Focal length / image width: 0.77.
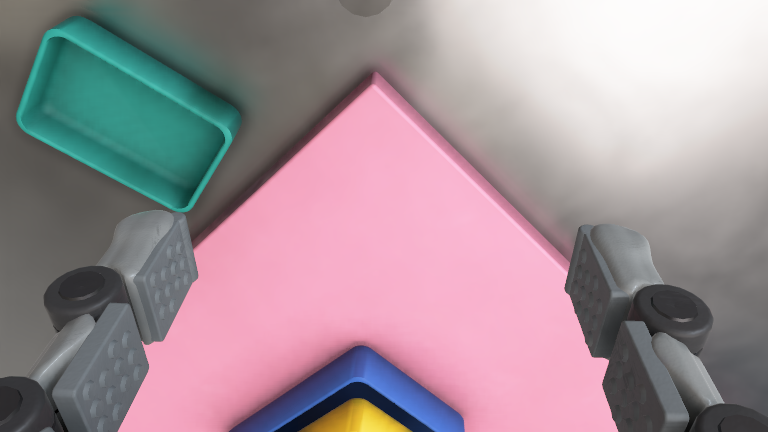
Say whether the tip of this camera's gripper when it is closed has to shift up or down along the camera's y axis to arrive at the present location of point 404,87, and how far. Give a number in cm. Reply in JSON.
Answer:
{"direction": "up", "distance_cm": 6.9}

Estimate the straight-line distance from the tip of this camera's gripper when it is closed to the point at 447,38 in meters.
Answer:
0.17

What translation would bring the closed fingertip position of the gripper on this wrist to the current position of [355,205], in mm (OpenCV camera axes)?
(-14, -12, 175)

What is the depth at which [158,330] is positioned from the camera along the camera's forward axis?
0.12 meters

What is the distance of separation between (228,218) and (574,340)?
212 millimetres

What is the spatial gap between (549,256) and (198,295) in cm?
20.0

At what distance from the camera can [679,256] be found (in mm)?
336

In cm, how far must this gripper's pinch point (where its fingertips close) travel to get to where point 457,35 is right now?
17.0

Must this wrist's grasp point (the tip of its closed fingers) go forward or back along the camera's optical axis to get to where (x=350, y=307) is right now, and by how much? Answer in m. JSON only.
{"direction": "forward", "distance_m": 0.216}

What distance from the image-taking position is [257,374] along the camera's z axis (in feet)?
1.26

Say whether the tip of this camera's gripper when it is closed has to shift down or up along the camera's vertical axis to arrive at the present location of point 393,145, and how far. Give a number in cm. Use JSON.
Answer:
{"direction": "up", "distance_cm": 4.1}

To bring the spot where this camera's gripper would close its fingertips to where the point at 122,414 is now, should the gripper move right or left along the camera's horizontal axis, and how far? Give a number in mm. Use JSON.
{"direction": "left", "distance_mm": 43}

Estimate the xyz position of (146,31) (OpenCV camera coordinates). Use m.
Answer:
(-0.111, -0.086, 0.277)

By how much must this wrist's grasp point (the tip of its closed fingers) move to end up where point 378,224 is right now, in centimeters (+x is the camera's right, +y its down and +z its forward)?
(-0.2, -0.3, 18.1)

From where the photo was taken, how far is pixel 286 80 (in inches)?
11.33

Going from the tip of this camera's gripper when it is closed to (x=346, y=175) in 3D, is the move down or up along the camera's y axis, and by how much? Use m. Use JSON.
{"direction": "up", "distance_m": 0.027}

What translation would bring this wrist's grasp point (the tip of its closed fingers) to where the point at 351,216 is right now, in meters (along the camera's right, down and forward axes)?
(-0.016, -0.007, 0.179)

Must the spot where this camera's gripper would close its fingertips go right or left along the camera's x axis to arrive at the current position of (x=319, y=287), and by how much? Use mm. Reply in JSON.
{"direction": "left", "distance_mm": 36}

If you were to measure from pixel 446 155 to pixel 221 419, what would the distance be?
0.26 m

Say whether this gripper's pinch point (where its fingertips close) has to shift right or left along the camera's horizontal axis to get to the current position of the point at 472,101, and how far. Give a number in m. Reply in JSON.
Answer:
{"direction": "right", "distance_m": 0.044}
